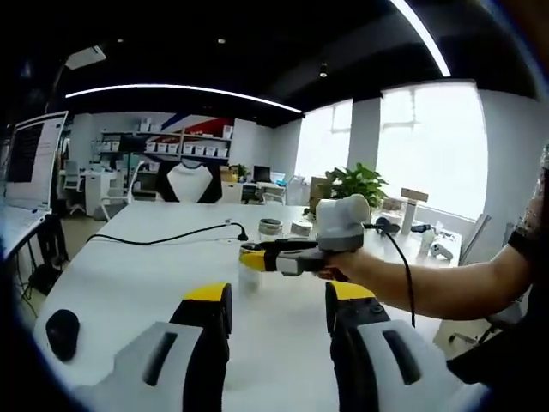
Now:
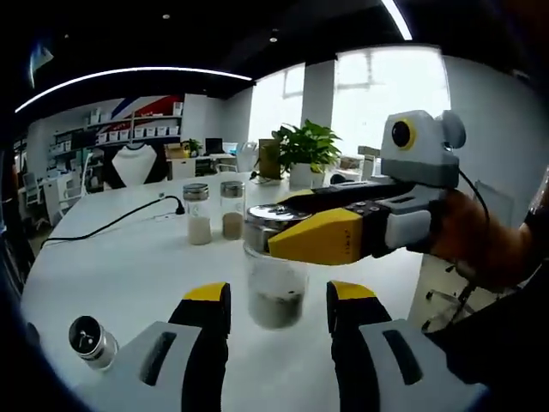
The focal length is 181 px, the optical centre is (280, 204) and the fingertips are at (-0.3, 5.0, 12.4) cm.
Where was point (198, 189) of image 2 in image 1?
[273, 225]
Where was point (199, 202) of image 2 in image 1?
[271, 236]
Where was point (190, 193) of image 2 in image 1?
[265, 227]
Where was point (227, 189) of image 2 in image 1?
[298, 228]
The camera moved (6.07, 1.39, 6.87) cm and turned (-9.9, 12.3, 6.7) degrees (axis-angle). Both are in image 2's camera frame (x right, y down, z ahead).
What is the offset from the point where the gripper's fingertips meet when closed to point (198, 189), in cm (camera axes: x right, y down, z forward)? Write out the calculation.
Match in image 1: (273, 225)
Lens distortion: too large to triangulate
Estimated depth: about 32.6 cm
Right of the camera: about -15.9 cm
Down from the camera: about -3.0 cm
From the fingertips = (right, down, depth) - fingertips = (-15.9, -3.0, 32.6) - (-0.3, 5.0, 12.4) = (-15.6, -8.0, 20.2) cm
Between the fingers? no
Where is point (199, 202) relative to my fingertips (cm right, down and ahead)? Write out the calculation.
Match in image 1: (271, 236)
Lens distortion: too large to triangulate
Estimated depth: about 33.0 cm
Right of the camera: about -15.8 cm
Down from the camera: about -0.3 cm
From the fingertips = (right, down, depth) - fingertips = (-15.8, -0.3, 33.0) - (-0.3, 5.0, 12.4) = (-15.5, -5.3, 20.6) cm
Between the fingers? no
